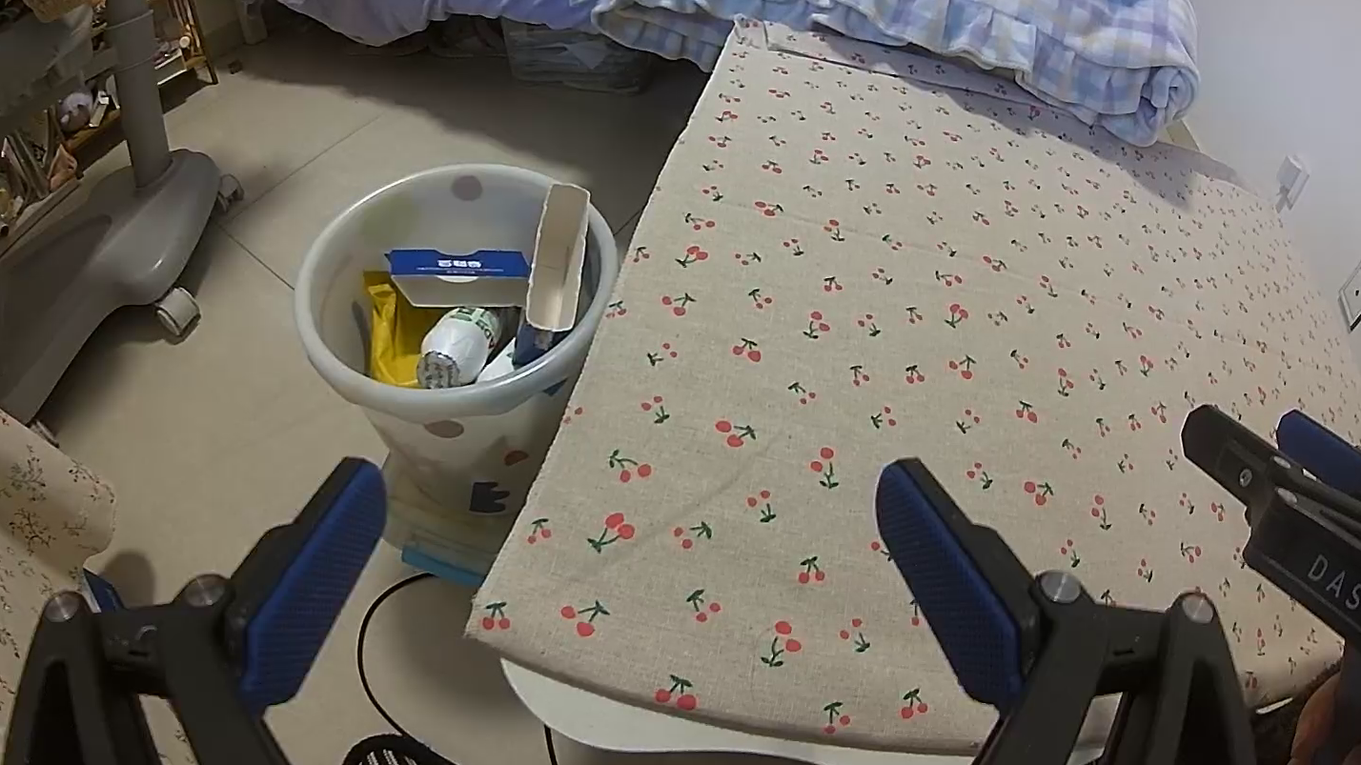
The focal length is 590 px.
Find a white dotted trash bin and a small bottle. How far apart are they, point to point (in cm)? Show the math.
White dotted trash bin: pixel (465, 451), depth ≈ 31.0 cm
Small bottle: pixel (460, 343), depth ≈ 31.5 cm
Difference across the image ≈ 6.0 cm
Depth difference = 31.5 - 31.0 = 0.5 cm
Straight-line distance = √(difference across the image² + depth difference²) = √(6.0² + 0.5²) = 6.0 cm
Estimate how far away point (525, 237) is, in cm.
39.9
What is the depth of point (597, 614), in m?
0.183
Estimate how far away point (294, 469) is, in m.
0.535
